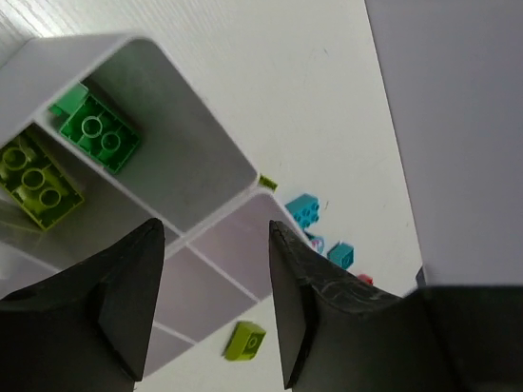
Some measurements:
<question>Which horizontal direction does the green-and-lime lego at pixel (21, 166) take toward the small dark green lego at pixel (247, 337) in this image, right or left?</question>
<answer>right</answer>
<question>Is 130 millimeters of forward travel enough to carry the fingertips beyond the point where they line up with the small dark green lego at pixel (247, 337)? Yes or no?</question>
<answer>yes</answer>
<question>The small dark green lego at pixel (247, 337) doesn't move. Which direction in the frame, up or down, does the green-and-lime lego at pixel (21, 166) have to travel to reach it?</question>
<answer>down</answer>
<question>If the green-and-lime lego at pixel (21, 166) were pushed to the small dark green lego at pixel (247, 337), would it move closer to the viewer or farther from the viewer?</question>
<answer>farther</answer>
